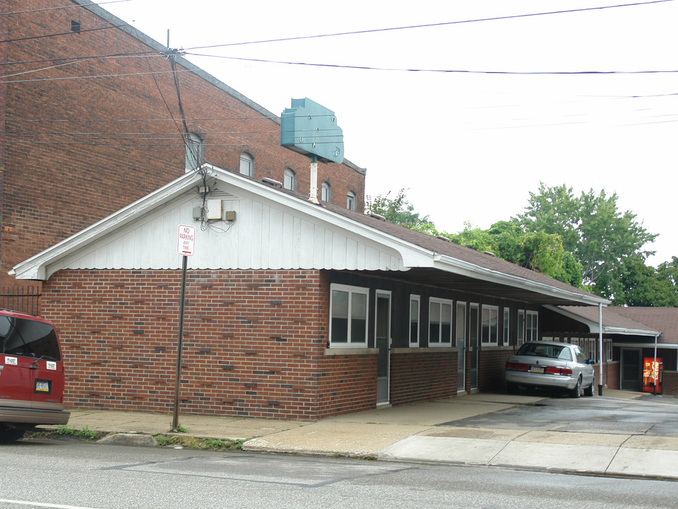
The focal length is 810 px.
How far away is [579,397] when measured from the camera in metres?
23.3

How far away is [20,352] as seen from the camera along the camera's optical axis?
11722mm

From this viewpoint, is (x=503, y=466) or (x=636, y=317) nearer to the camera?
(x=503, y=466)

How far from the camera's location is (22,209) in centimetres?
1831

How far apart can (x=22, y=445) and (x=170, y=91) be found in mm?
15139

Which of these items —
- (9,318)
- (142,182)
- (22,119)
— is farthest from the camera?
(142,182)

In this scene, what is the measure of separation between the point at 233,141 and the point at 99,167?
7.21 meters

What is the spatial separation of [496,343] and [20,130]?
14.5 meters

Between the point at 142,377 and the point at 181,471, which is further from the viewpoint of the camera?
the point at 142,377

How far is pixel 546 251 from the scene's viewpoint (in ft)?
171

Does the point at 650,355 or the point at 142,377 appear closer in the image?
the point at 142,377

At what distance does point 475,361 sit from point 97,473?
1530 centimetres

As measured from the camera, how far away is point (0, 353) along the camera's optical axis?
11374mm

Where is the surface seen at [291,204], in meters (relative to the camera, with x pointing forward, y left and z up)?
(14.23, 0.83, 0.87)

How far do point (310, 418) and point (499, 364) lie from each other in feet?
38.9

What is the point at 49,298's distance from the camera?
16.3m

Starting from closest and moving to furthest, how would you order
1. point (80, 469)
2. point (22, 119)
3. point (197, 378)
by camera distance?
point (80, 469), point (197, 378), point (22, 119)

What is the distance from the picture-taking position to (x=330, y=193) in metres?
33.3

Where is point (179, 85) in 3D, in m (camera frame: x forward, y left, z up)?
(25.18, 4.93, 5.21)

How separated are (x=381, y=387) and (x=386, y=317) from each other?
1.45 m

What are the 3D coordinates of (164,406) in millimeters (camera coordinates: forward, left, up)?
(15159, 3239, -2823)

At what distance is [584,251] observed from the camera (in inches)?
2948

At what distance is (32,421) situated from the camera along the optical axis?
461 inches
